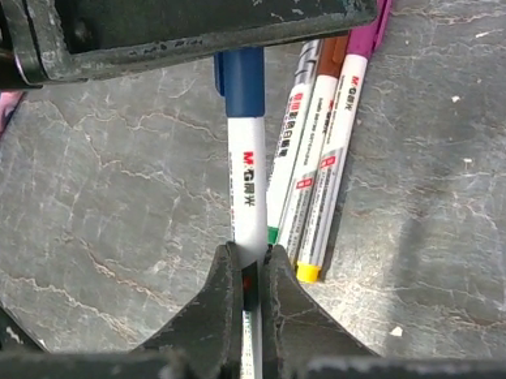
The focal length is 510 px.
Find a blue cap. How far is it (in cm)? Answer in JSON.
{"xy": [240, 69], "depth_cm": 13.2}
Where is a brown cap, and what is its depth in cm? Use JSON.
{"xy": [333, 52], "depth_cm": 22.2}
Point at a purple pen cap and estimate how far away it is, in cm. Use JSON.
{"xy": [364, 39], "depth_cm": 21.6}
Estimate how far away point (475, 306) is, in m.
0.19
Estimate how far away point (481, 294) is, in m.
0.19
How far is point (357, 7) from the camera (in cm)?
12.8
